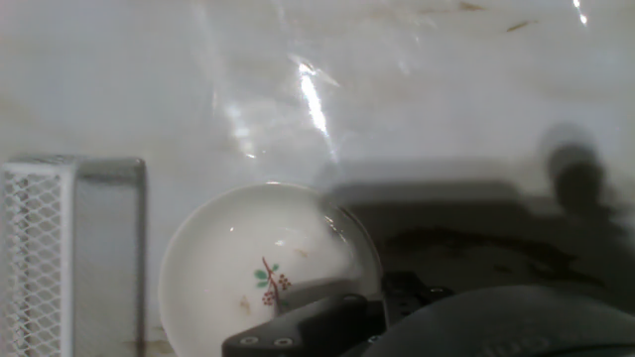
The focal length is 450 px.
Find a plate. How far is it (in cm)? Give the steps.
Location: (270, 249)
Endpoints: (159, 297), (359, 224)
Size in pixels = √((359 - 159)² + (297 - 224)²) = 213 px
Real size ≈ 9.7 cm
Distance from the camera = focal length × real size / size in pixels = 450 × 9.7 / 213 = 20.5 cm
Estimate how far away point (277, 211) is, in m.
0.20
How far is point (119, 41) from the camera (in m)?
0.22
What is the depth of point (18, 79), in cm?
21.8
